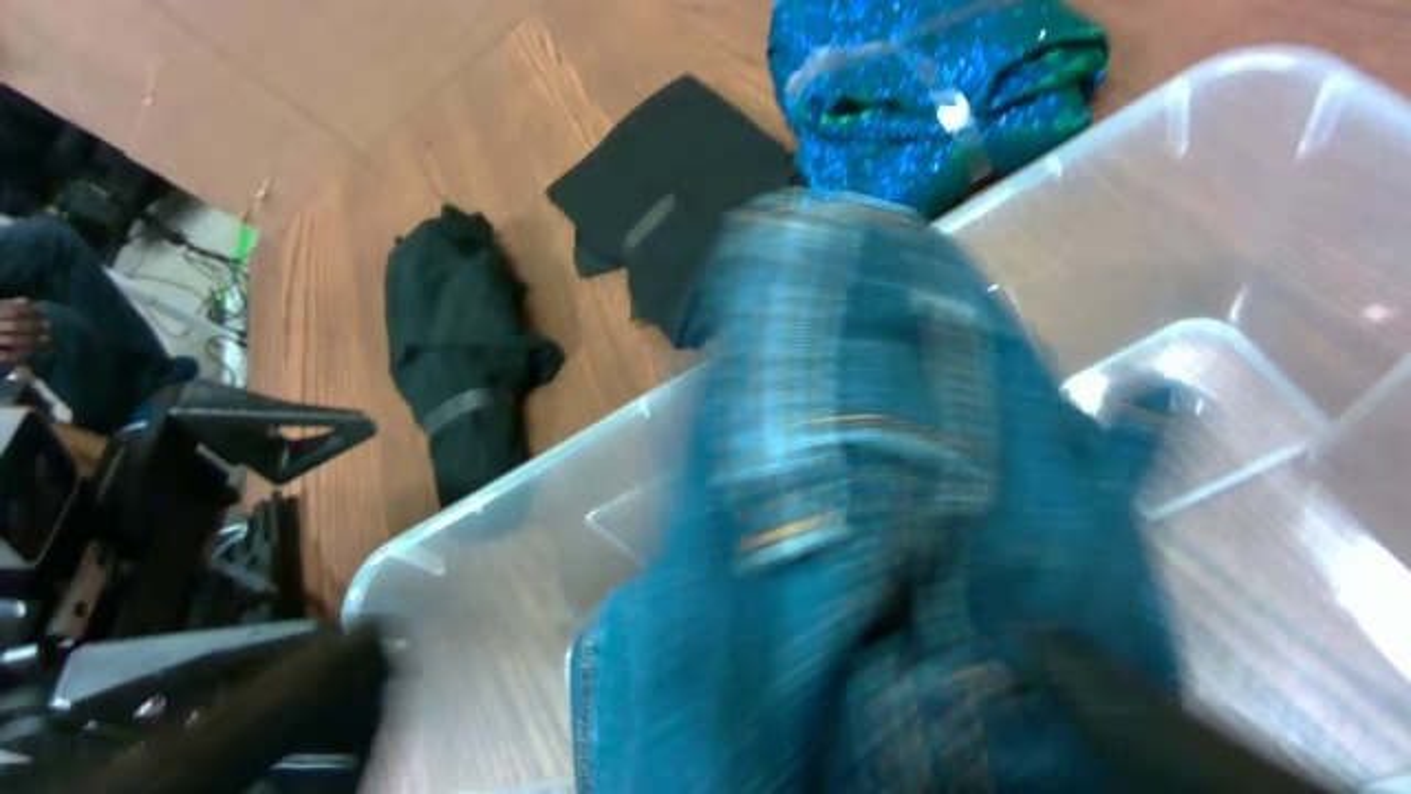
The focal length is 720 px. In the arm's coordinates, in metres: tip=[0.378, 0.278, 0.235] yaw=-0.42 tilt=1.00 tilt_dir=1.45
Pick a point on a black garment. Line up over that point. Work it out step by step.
Black garment: at (472, 360)
Where the gripper would land: (951, 743)
Gap right in the picture ≈ -0.263 m
Gap up in the picture ≈ 0.230 m
Picture right, in the arm's axes = (cos(yaw), sin(yaw)) = (cos(-0.42), sin(-0.42)) = (0.913, -0.408)
Picture up, in the arm's axes = (-sin(yaw), cos(yaw)) = (0.408, 0.913)
Move = gap right × picture right + gap up × picture up = -0.263 × (0.913, -0.408) + 0.230 × (0.408, 0.913) = (-0.146, 0.317) m
New position = tip + move = (0.378, 0.278) + (-0.146, 0.317) = (0.232, 0.595) m
Length of the move = √((-0.146)² + 0.317²) = 0.349 m
Already lined up (within 0.02 m)? 0.349 ≥ 0.02, so no
